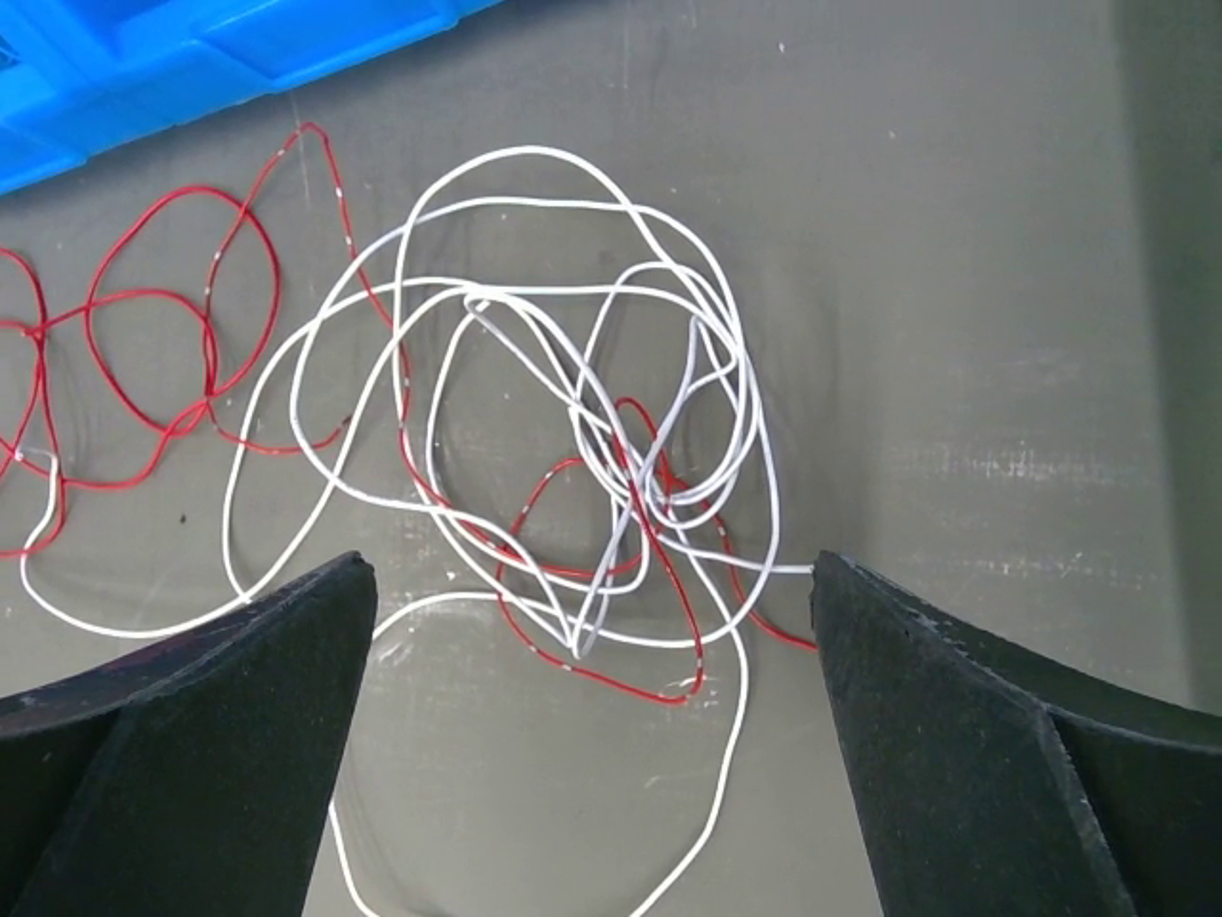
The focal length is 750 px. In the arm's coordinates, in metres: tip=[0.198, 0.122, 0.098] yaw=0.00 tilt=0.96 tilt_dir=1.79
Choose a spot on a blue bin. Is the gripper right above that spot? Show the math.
Blue bin: pixel (100, 75)
Going straight down, the gripper lands at: (679, 546)
Error right in the picture: about -0.168 m
Error up in the picture: about 0.144 m
Picture right, in the arm's axes = (cos(yaw), sin(yaw)) = (cos(0.00), sin(0.00)) = (1.000, 0.000)
Picture up, in the arm's axes = (-sin(yaw), cos(yaw)) = (0.000, 1.000)
Move = error right * picture right + error up * picture up = -0.168 * (1.000, 0.000) + 0.144 * (0.000, 1.000) = (-0.168, 0.144) m
New position = tip + move = (0.198, 0.122) + (-0.168, 0.144) = (0.030, 0.266) m
Length of the move = sqrt((-0.168)^2 + 0.144^2) = 0.221 m
Lined up (within 0.02 m)? 0.221 >= 0.02, so no
